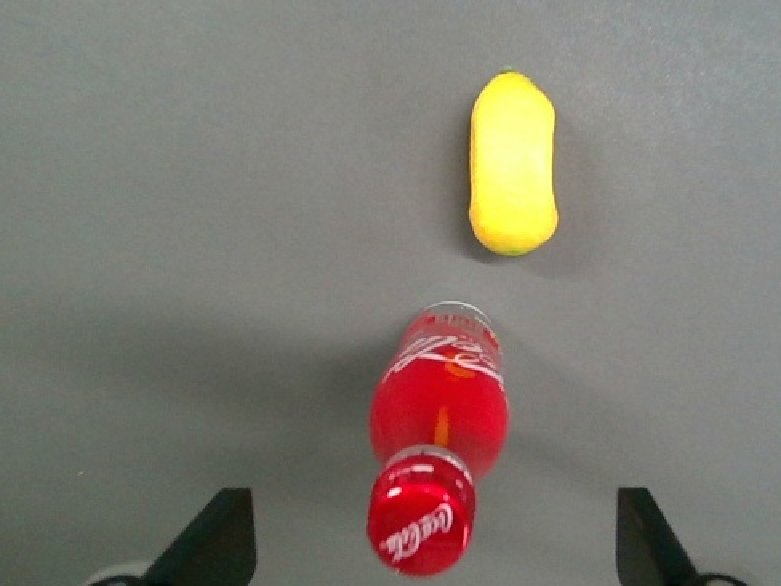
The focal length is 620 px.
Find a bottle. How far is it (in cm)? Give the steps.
Pixel: (439, 409)
Edges: (371, 437), (504, 439)
Span in pixels = sqrt((504 - 371)^2 + (439 - 437)^2) = 133 px
Actual span ≈ 4.6 cm
Distance from the camera = focal length * actual span / span in pixels = 620 * 4.6 / 133 = 21.4 cm
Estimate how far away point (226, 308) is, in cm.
33.1
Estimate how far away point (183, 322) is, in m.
0.332
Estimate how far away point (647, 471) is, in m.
0.346
